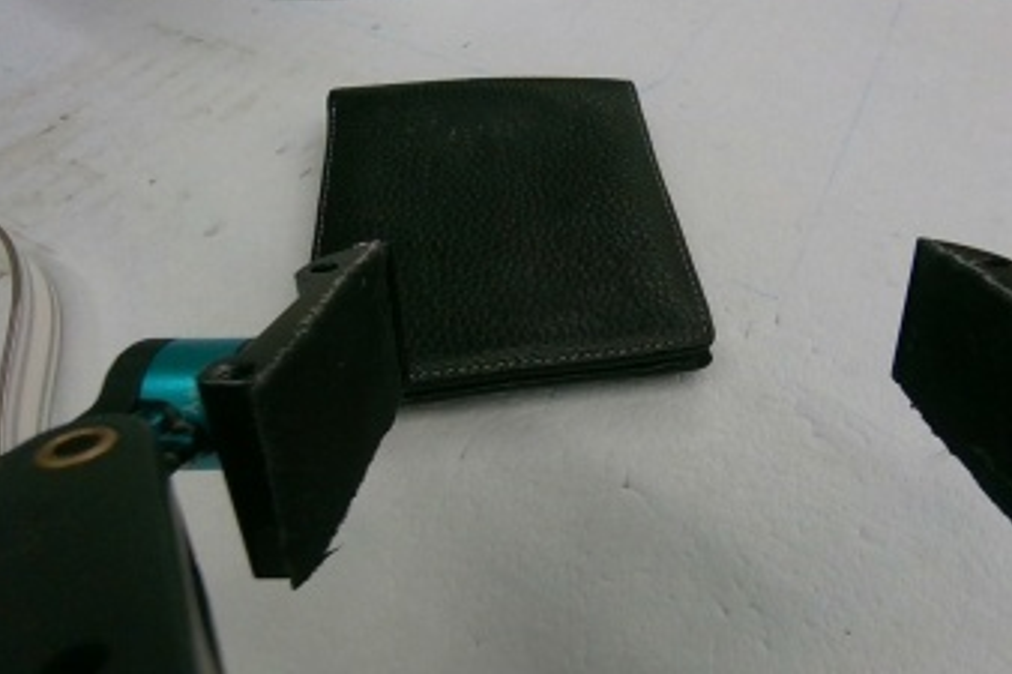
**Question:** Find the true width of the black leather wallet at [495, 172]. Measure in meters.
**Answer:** 0.094 m

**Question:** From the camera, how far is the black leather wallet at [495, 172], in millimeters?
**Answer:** 184 mm

